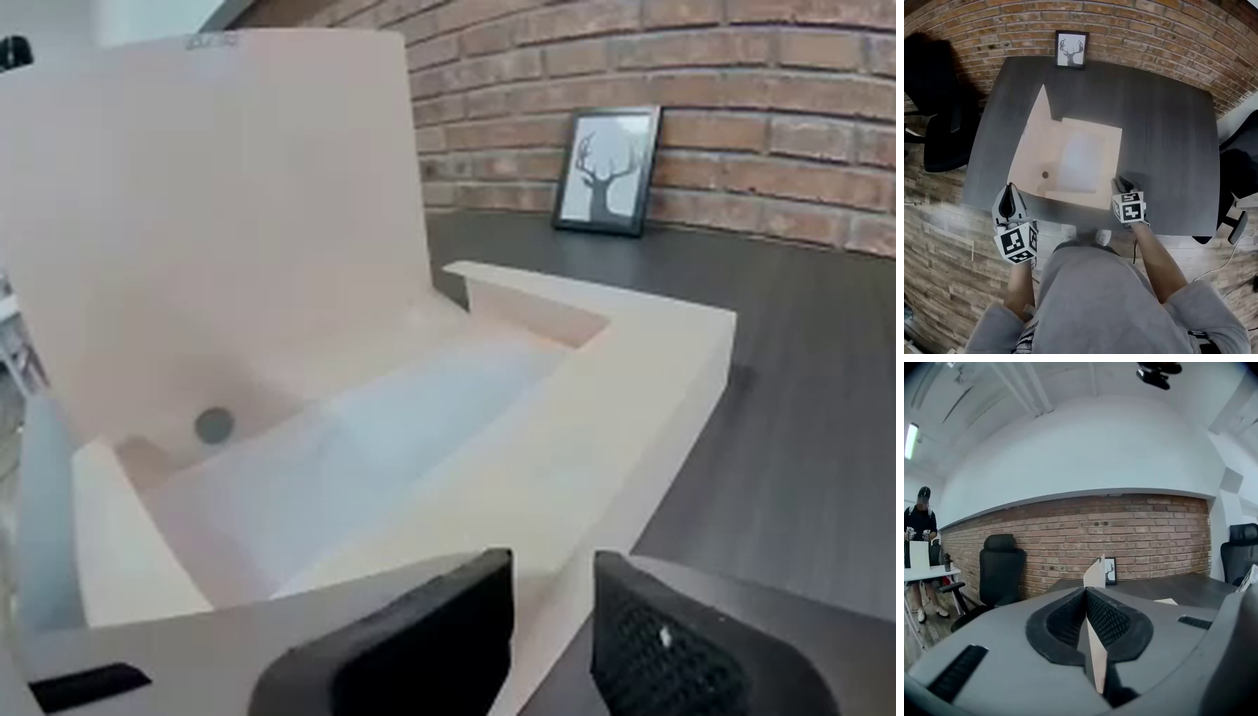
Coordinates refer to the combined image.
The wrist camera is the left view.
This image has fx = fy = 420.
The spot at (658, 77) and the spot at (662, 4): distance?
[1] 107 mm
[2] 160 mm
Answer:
[1] 107 mm
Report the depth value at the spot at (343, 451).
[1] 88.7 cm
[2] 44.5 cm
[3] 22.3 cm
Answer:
[3] 22.3 cm
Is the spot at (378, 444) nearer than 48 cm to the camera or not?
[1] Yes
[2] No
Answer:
[1] Yes
